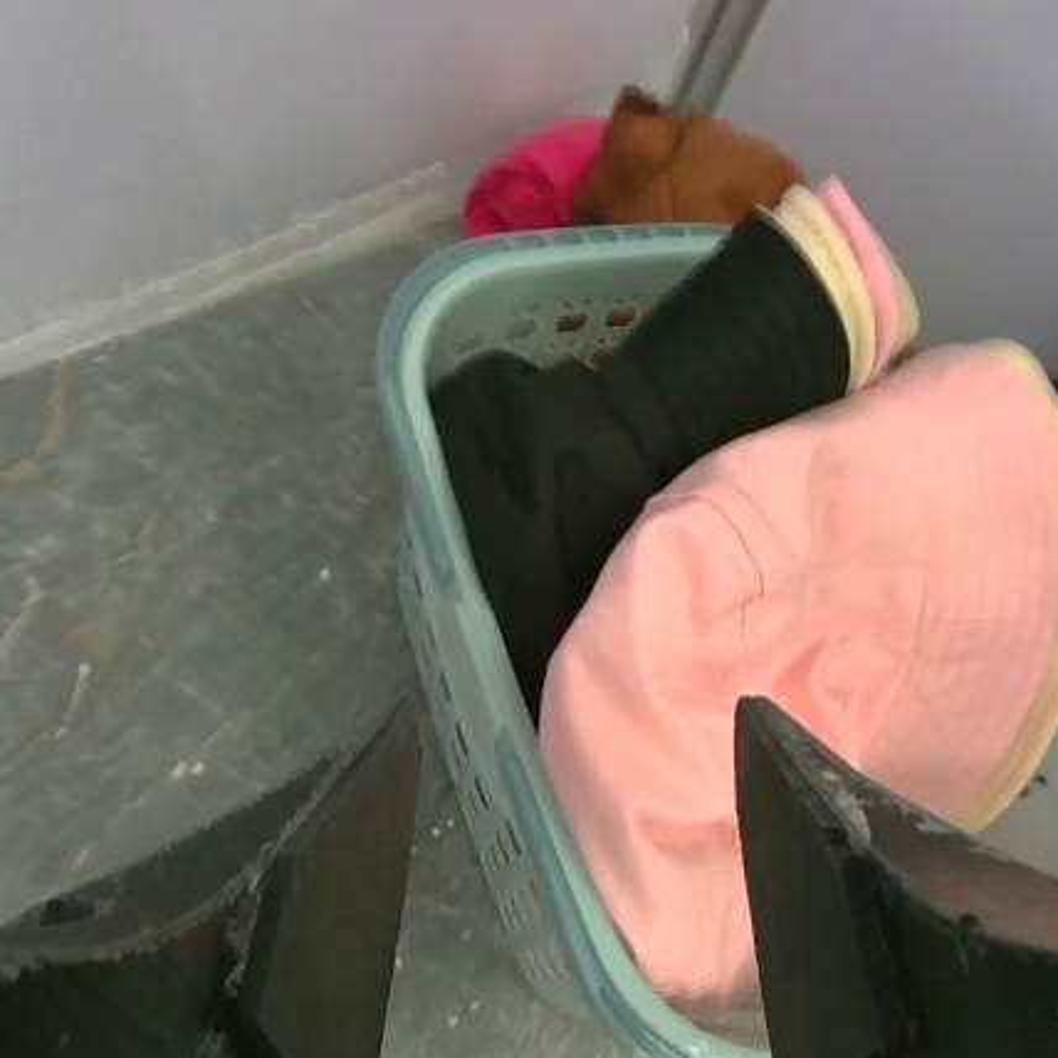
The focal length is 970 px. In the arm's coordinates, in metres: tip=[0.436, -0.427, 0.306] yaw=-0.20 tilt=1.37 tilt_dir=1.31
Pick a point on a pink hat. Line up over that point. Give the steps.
Pink hat: pixel (873, 567)
Spot straight below the gripper: (385, 953)
Offset right in the image ≈ 0.128 m
Offset up in the image ≈ 0.097 m
Image right, in the arm's axes = (cos(yaw), sin(yaw)) = (cos(-0.20), sin(-0.20)) = (0.980, -0.199)
Image up, in the arm's axes = (-sin(yaw), cos(yaw)) = (0.199, 0.980)
Move = offset right × image right + offset up × image up = 0.128 × (0.980, -0.199) + 0.097 × (0.199, 0.980) = (0.145, 0.070) m
New position = tip + move = (0.436, -0.427) + (0.145, 0.070) = (0.581, -0.357) m
Length of the move = √(0.145² + 0.070²) = 0.161 m
Already lined up (within 0.02 m)? 0.161 ≥ 0.02, so no
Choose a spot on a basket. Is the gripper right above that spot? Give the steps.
Basket: pixel (554, 295)
Spot straight below the gripper: (385, 953)
Offset right in the image ≈ 0.027 m
Offset up in the image ≈ 0.204 m
Image right, in the arm's axes = (cos(yaw), sin(yaw)) = (cos(-0.20), sin(-0.20)) = (0.980, -0.199)
Image up, in the arm's axes = (-sin(yaw), cos(yaw)) = (0.199, 0.980)
Move = offset right × image right + offset up × image up = 0.027 × (0.980, -0.199) + 0.204 × (0.199, 0.980) = (0.067, 0.195) m
New position = tip + move = (0.436, -0.427) + (0.067, 0.195) = (0.503, -0.232) m
Length of the move = √(0.067² + 0.195²) = 0.206 m
Lined up (within 0.02 m)? 0.206 ≥ 0.02, so no
